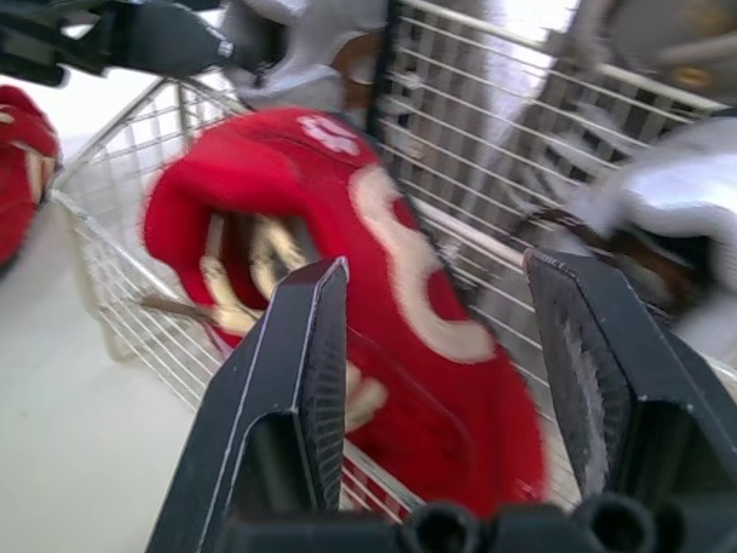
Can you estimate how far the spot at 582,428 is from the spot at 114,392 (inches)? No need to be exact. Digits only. 11
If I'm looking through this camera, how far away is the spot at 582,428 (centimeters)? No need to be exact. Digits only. 7
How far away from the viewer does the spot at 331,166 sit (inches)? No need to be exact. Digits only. 5
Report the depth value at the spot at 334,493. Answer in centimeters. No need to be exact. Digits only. 8
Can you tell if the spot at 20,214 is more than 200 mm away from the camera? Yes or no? yes
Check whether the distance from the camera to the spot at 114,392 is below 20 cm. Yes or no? no
